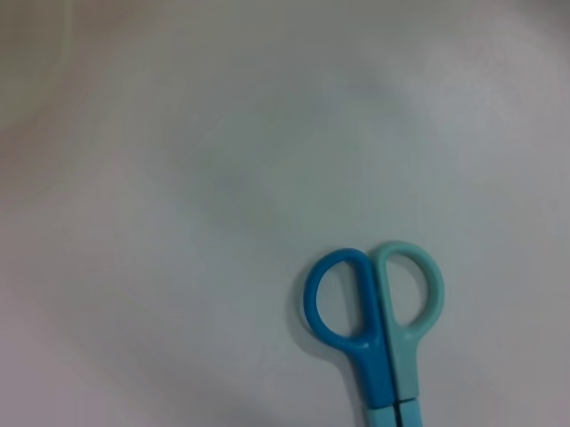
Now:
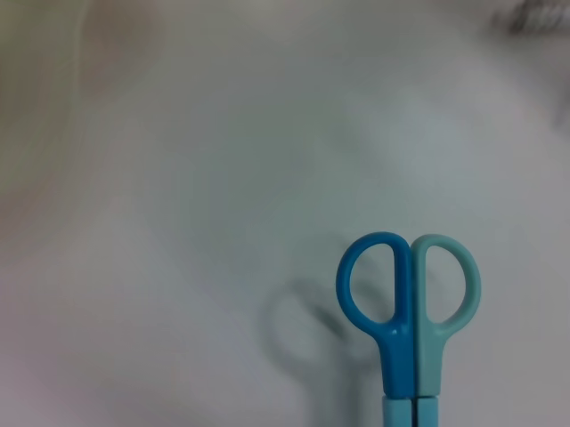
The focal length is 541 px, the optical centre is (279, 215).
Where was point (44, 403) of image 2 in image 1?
[47, 351]
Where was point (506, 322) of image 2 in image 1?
[549, 280]
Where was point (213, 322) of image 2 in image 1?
[227, 272]
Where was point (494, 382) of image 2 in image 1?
[533, 344]
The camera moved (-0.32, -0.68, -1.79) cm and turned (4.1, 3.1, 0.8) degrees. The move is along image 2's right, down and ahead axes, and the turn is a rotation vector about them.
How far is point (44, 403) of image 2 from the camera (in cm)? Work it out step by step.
Match in image 1: (47, 351)
Lens distortion: small
Corrected for the turn = (47, 351) rotated by (-4.1, -3.1, -0.8) degrees = (8, 401)
Shift in x = 8 − 44 = -36 px
Pixels from centre = 8 − 279 = -271 px
Depth = (focal length × move right − pixels from centre × move ahead) / shift = (541 × (-0.32) − (-271) × (-1.79)) / (-36) = (-173.12 − 485.09) / (-36) = -658.21 / (-36) = 18.3 cm
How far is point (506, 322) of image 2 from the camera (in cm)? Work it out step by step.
Match in image 1: (549, 280)
Lens distortion: small
Corrected for the turn = (549, 280) rotated by (-4.1, -3.1, -0.8) degrees = (517, 314)
Shift in x = 517 − 506 = 11 px
Pixels from centre = 517 − 279 = 238 px
Depth = (focal length × move right − pixels from centre × move ahead) / shift = (541 × (-0.32) − 238 × (-1.79)) / 11 = (-173.12 − (-426.02)) / 11 = 252.9 / 11 = 23.0 cm
